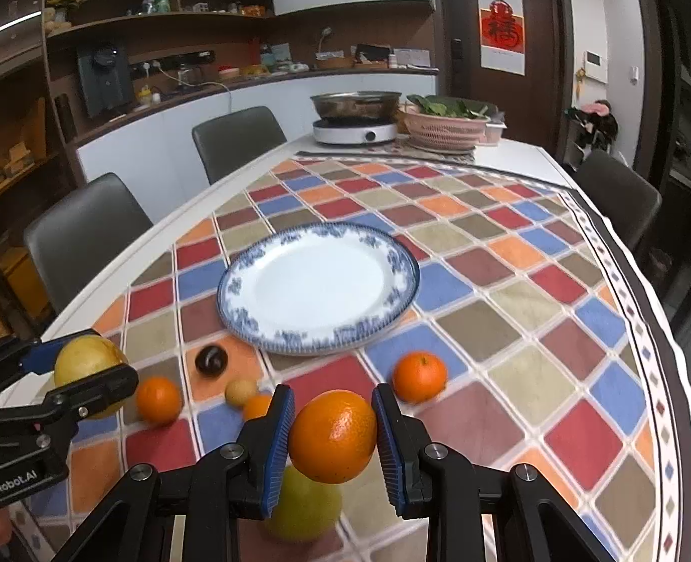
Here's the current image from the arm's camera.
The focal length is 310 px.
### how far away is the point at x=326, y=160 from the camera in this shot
About 704 mm

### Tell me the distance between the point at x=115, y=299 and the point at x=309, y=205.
About 337 mm

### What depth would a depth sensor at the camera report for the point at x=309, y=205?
About 501 mm

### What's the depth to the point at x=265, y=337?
About 262 mm

